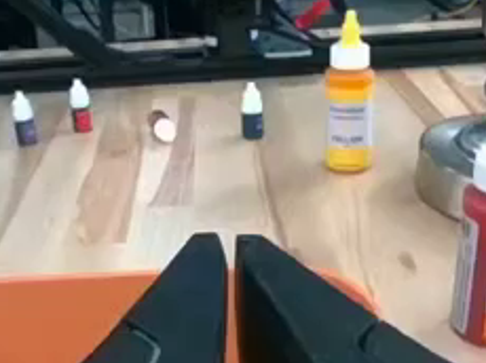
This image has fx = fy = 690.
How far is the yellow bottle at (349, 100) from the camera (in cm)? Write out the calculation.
Actual size: about 11.8 cm
Edges: (349, 11), (349, 172)
Size in the image = 172 - 11 = 161 px
Distance from the camera = focal length * actual size / size in the image = 690 * 11.8 / 161 = 50.6 cm
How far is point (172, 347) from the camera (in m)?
0.07
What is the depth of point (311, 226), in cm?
45.6
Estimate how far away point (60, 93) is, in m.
0.76
